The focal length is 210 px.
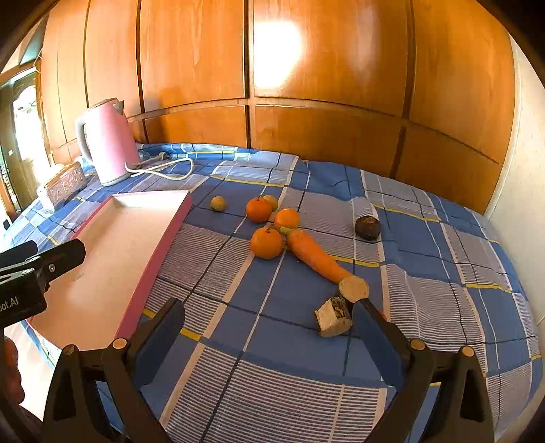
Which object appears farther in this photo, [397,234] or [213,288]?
[397,234]

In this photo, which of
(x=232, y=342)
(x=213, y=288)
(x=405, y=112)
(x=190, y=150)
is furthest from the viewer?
(x=190, y=150)

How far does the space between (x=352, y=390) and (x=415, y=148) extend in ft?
1.743

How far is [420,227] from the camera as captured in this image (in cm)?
31.5

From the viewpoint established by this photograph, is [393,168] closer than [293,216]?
No

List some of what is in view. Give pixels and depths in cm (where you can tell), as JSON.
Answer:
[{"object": "white wall", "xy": [521, 204]}, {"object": "pink-rimmed tray", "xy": [160, 235]}, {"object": "carrot", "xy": [315, 256], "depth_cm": 24.2}, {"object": "dark round fruit", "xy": [367, 227], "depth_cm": 28.6}]

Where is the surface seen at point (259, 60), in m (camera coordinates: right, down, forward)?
(-0.020, -0.426, 0.368)

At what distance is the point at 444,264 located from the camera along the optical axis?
0.811 feet

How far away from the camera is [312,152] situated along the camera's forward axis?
49.3cm

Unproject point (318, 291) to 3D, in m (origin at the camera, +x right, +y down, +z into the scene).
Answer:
(0.057, 0.060, 0.225)

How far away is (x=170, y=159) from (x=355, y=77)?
572 mm

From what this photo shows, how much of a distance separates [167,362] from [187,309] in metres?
0.063

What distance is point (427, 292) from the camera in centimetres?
21.2

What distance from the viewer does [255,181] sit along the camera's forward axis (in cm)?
42.0

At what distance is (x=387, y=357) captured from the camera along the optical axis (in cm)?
6.5

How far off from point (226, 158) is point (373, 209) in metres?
0.396

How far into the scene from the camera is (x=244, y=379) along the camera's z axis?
0.487 ft

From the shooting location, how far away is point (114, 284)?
21.3cm
